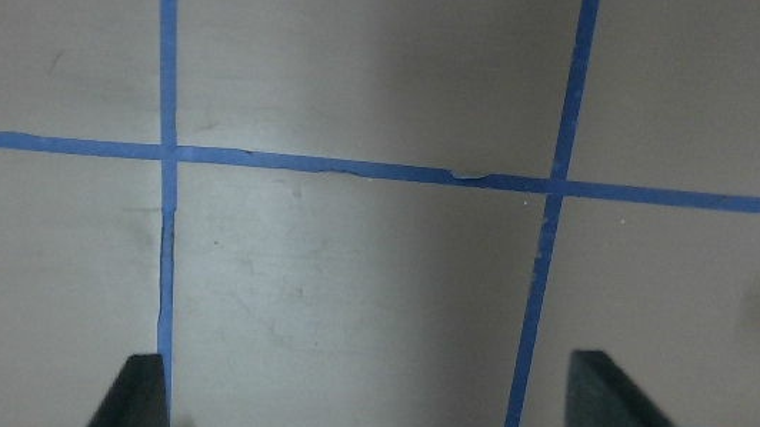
Q: In order to align with the pale sheen at 320,233, should the arm translate left or right?
A: left
Q: Work out how far the pale sheen at 320,233 is from the camera's viewpoint. (in cm) No need to be exact. Leave out the unit.
A: 44
